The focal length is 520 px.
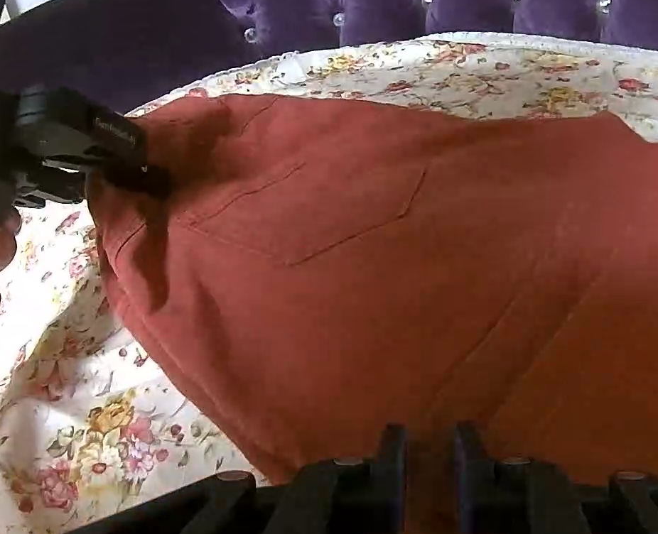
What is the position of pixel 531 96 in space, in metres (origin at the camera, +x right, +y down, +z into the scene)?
(0.148, -0.131, 0.364)

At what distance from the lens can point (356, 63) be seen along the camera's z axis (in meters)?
0.533

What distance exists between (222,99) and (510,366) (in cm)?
33.5

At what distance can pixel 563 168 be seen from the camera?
24.2 centimetres

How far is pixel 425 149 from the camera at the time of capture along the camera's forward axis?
289 mm

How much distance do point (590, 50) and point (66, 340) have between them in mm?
478

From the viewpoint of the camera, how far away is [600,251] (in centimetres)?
19.5

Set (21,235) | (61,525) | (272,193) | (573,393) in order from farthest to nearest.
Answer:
(21,235) → (272,193) → (61,525) → (573,393)

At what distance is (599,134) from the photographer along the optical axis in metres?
0.254

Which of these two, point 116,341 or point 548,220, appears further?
point 116,341

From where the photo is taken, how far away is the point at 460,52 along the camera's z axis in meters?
0.475

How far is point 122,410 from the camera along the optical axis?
224mm

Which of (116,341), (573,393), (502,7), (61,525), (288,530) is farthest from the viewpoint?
(502,7)

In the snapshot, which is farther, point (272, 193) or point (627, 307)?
point (272, 193)

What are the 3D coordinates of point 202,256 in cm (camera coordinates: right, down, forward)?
(-6.4, -0.6, 26.5)

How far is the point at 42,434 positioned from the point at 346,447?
0.535 ft

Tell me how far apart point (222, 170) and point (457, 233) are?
17.4 centimetres

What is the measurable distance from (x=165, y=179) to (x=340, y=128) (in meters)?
0.116

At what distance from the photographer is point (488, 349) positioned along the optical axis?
0.177 meters

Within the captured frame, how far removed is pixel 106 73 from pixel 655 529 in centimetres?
63.1

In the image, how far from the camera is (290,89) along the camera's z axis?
0.504 m

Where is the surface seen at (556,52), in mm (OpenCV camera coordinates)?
(200, -203, 429)
